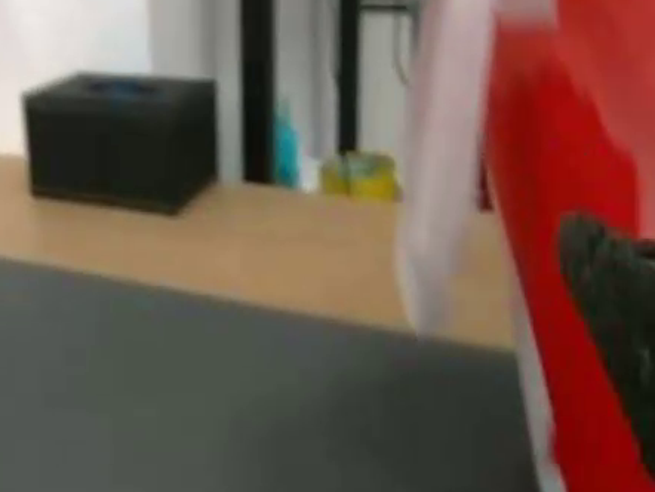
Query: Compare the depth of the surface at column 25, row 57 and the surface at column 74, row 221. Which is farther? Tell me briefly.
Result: My answer is the surface at column 25, row 57.
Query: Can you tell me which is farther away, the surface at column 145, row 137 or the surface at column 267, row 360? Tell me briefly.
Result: Looks like the surface at column 145, row 137.
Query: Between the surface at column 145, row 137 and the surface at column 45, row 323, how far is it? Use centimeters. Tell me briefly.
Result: They're about 24 centimeters apart.
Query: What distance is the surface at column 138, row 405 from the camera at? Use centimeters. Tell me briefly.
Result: The camera is 50 centimeters from the surface at column 138, row 405.
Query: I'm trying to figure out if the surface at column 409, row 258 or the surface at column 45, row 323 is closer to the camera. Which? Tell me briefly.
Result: Going with the surface at column 409, row 258.
